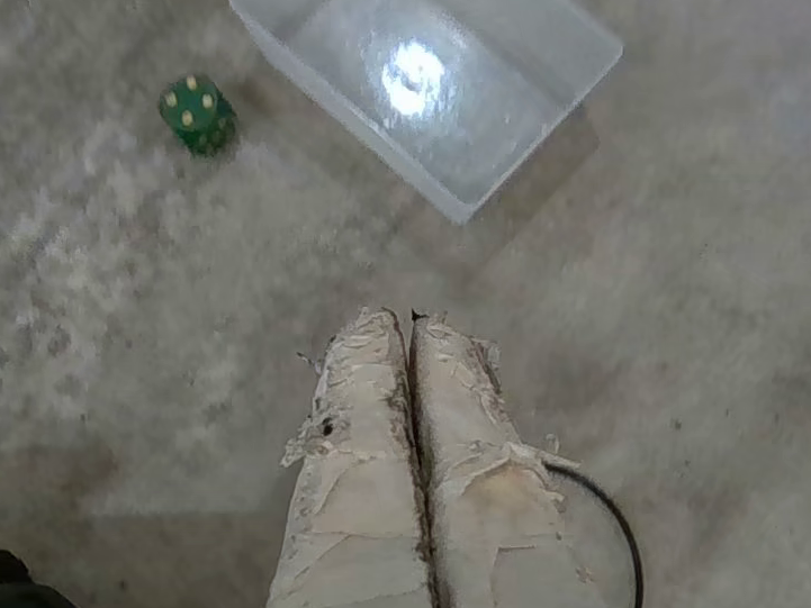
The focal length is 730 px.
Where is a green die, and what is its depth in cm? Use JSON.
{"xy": [197, 112], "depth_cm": 59.0}
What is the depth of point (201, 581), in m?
0.608
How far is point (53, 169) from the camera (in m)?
0.649
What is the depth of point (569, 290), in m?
0.612
